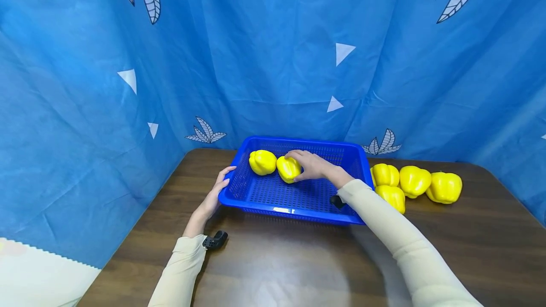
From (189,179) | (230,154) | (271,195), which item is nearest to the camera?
(271,195)

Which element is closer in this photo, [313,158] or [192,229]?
[192,229]

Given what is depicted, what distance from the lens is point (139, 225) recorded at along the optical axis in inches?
20.22

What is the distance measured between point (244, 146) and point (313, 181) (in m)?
0.24

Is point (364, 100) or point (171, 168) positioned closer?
point (364, 100)

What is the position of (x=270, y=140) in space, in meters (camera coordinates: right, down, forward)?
(-0.009, -0.047, 0.642)

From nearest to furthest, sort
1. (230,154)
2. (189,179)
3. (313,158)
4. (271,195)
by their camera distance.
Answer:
1. (313,158)
2. (271,195)
3. (189,179)
4. (230,154)

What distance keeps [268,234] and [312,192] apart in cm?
17.5

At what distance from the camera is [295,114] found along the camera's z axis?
572 millimetres

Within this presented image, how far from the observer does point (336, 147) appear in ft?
1.94

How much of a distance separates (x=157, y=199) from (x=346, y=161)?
22.12 inches

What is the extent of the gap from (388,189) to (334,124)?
250 millimetres

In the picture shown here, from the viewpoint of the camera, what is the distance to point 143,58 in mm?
466

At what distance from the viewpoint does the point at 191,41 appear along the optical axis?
46.2cm

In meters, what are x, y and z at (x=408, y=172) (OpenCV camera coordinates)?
(0.366, 0.057, 0.533)

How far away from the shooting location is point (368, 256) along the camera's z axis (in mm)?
430

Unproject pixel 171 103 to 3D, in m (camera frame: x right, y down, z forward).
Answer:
(-0.306, -0.167, 0.590)

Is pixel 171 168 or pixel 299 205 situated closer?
pixel 299 205

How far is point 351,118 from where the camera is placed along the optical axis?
58.7 centimetres

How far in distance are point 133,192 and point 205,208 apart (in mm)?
208

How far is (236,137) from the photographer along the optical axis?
69.5cm

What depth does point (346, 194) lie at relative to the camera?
1.320 ft

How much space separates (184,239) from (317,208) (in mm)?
324
